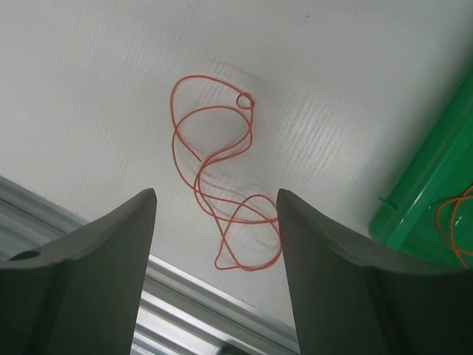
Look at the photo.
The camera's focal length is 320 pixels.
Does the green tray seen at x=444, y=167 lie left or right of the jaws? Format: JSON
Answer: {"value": "right"}
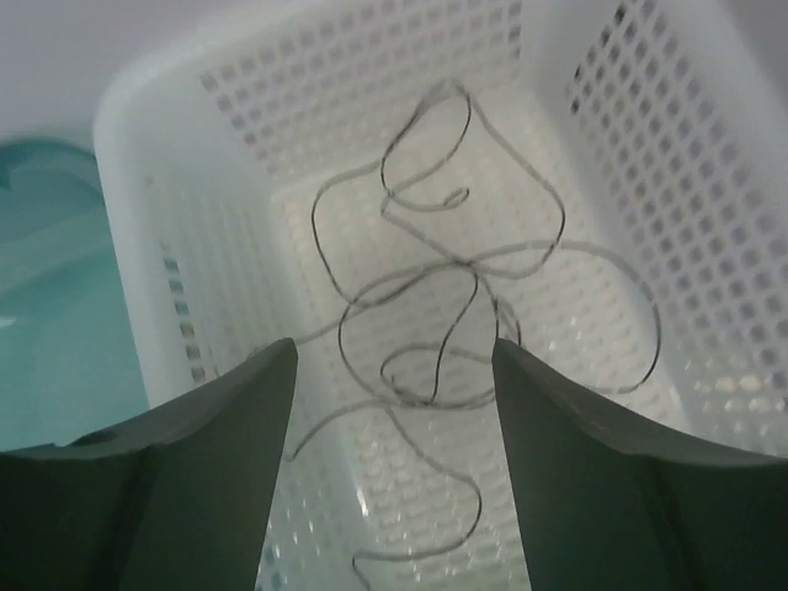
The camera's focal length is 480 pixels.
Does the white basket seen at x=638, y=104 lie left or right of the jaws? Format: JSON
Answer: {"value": "right"}
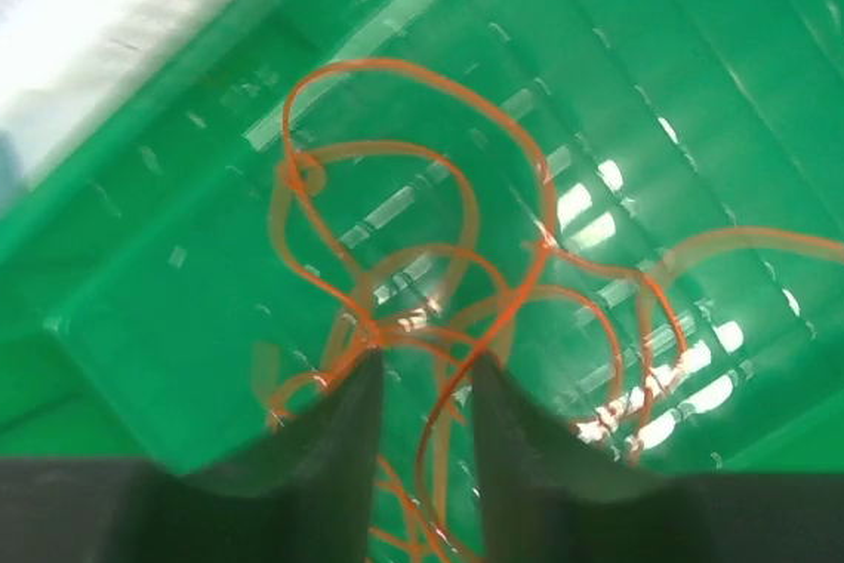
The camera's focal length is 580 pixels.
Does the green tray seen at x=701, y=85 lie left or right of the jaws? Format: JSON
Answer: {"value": "right"}
